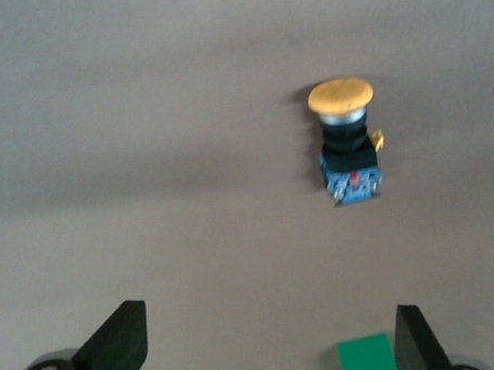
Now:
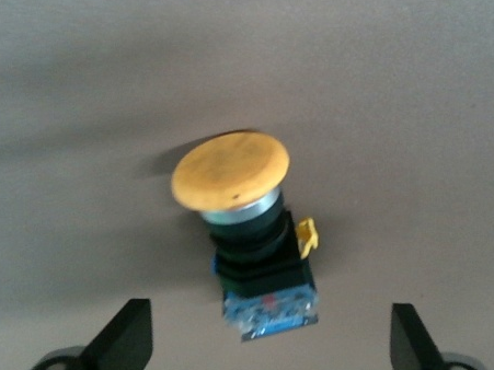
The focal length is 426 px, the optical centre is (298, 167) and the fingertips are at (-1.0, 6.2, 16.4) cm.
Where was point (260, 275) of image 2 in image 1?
[350, 159]
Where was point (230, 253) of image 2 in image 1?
[335, 144]
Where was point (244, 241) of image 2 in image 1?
[344, 136]
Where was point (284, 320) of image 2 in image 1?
[361, 193]
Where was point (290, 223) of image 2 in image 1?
[366, 134]
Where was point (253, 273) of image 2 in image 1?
[346, 157]
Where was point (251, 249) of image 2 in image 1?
[347, 142]
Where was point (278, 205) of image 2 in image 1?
[363, 119]
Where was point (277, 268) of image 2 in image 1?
[361, 155]
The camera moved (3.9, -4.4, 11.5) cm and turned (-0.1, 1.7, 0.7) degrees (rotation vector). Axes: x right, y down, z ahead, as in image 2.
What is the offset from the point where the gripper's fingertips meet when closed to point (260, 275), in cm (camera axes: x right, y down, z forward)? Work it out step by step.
In image 1: (350, 159)
Lens distortion: small
Without the rotation = (350, 159) rotated by (0.1, -1.7, -0.7) degrees = (337, 158)
Parallax in y = 158 - 275 = -117 px
Pixels from centre = 158 - 167 = -9 px
Depth = (focal length · move down - pixels from centre · move ahead) / parallax = (426 · (-4.4) - (-9) · 11.5) / (-117) = (-1874.4 - (-103.5)) / (-117) = -1770.9 / (-117) = 15.1 cm
Right of the camera = (x - centre x) · depth / focal length = (260 - 298) · 15.1 / 426 = -1.3 cm
Down from the camera = (y - centre y) · depth / focal length = (275 - 167) · 15.1 / 426 = 3.8 cm
Offset = (right, down, depth) - fingertips = (-1.3, 3.8, 15.1) - (-1.0, 6.2, 16.4) = (-0.3, -2.4, -1.3) cm
If I closed now, would that point be between the fingertips? no
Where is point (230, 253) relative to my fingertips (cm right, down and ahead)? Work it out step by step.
In image 1: (335, 144)
Lens distortion: small
Without the rotation = (335, 144) rotated by (0.1, -1.7, -0.7) degrees = (322, 143)
Parallax in y = 143 - 253 = -110 px
Pixels from centre = 143 - 167 = -24 px
Depth = (focal length · move down - pixels from centre · move ahead) / parallax = (426 · (-4.4) - (-24) · 11.5) / (-110) = (-1874.4 - (-276)) / (-110) = -1598.4 / (-110) = 14.5 cm
Right of the camera = (x - centre x) · depth / focal length = (230 - 298) · 14.5 / 426 = -2.3 cm
Down from the camera = (y - centre y) · depth / focal length = (253 - 167) · 14.5 / 426 = 2.9 cm
Offset = (right, down, depth) - fingertips = (-2.3, 2.9, 14.5) - (-1.0, 6.2, 16.4) = (-1.3, -3.3, -1.9) cm
If I closed now, would that point be between the fingertips? no
